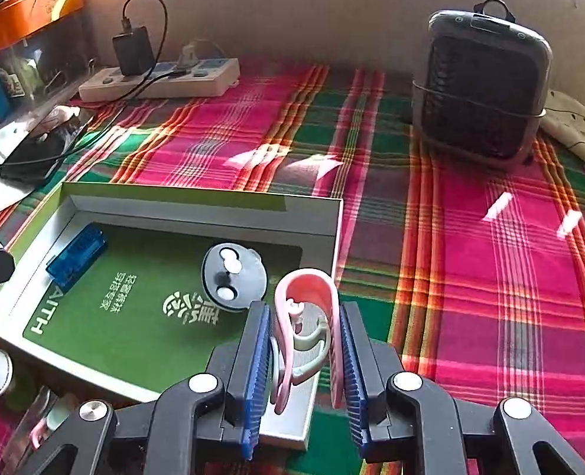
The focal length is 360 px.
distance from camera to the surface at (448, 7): 36.2 cm.
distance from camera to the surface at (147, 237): 26.6 cm.
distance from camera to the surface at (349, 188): 29.1 cm.
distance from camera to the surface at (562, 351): 17.6 cm.
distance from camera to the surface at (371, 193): 28.6 cm.
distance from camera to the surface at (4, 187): 31.1 cm.
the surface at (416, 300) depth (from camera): 21.5 cm.
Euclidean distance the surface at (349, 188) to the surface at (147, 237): 16.6 cm.
